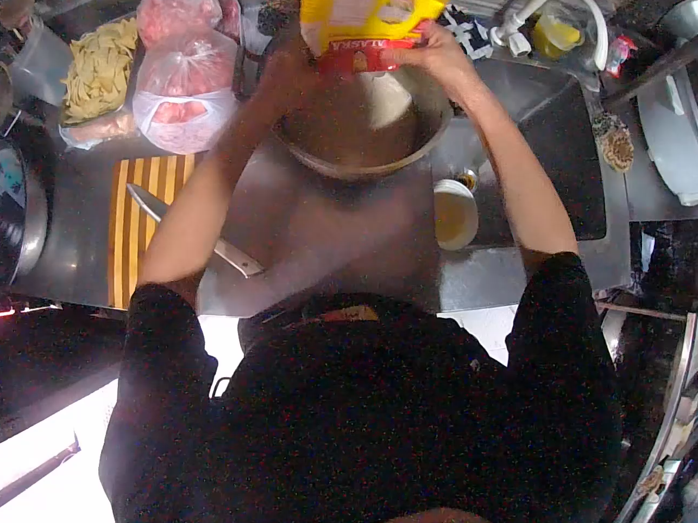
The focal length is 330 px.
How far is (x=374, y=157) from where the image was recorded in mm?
557

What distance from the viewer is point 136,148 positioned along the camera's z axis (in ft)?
1.754

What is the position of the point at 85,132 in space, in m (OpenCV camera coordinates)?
(-0.554, -0.266, 0.503)

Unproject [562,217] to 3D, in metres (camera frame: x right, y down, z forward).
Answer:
(0.241, -0.042, 0.315)

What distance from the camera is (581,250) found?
619mm

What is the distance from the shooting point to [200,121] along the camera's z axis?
0.426m

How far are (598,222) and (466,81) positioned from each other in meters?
0.564

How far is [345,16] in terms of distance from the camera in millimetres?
267

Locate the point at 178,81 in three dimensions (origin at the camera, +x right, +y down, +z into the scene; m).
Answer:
(-0.234, -0.251, 0.372)

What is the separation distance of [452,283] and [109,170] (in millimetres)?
726

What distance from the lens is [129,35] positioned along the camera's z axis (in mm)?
425

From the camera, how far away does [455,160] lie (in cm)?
94.1

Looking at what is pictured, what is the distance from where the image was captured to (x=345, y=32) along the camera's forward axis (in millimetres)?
302

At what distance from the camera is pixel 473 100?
31.7 cm
